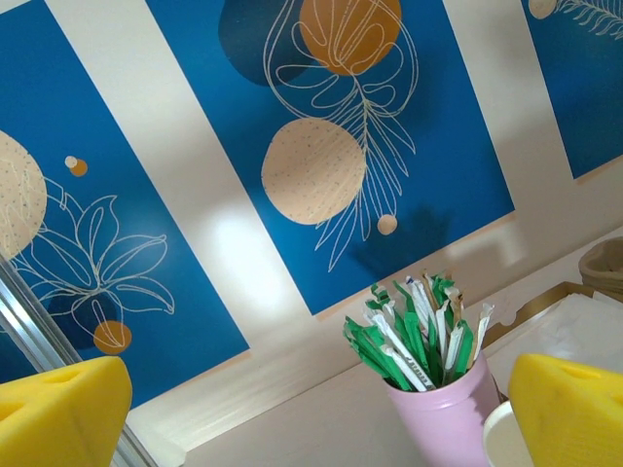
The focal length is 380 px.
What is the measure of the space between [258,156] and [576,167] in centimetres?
57.8

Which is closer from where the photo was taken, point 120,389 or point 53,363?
point 120,389

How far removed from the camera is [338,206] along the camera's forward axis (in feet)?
2.128

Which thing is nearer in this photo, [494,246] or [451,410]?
[451,410]

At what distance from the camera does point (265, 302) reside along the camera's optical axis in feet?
2.180

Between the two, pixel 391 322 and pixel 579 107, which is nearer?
pixel 391 322

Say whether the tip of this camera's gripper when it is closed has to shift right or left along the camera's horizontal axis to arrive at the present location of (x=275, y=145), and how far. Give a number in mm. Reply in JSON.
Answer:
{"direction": "left", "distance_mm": 60}

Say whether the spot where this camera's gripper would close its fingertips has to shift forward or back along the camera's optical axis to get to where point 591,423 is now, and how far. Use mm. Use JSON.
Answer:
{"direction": "back", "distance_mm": 26}

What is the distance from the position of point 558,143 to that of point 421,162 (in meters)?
0.259

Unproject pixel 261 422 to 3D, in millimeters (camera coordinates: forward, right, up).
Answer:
(681, -91, -339)

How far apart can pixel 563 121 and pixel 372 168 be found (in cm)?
35.8

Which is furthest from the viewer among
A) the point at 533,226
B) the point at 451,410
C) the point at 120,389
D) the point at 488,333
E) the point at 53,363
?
the point at 533,226

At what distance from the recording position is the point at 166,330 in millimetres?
649

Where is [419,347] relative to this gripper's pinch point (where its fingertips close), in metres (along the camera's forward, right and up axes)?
(0.283, 0.104, -0.078)

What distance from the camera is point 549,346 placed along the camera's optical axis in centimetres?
50.1

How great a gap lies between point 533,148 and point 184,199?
610 millimetres

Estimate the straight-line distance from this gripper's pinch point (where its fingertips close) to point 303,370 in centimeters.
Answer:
64.5

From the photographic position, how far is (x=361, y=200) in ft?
2.140

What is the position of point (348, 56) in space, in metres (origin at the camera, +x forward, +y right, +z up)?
(0.602, 0.058, 0.278)

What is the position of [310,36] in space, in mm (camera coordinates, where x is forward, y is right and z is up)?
(588, -3, 304)

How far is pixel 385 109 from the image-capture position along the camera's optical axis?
2.055ft

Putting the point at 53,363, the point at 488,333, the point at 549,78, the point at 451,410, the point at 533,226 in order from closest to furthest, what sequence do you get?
the point at 451,410 → the point at 488,333 → the point at 53,363 → the point at 549,78 → the point at 533,226

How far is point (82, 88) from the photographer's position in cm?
55.7

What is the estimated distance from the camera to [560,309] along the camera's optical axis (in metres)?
0.545

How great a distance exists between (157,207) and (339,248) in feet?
1.004

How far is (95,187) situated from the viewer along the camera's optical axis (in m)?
0.587

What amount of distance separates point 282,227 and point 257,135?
15.3cm
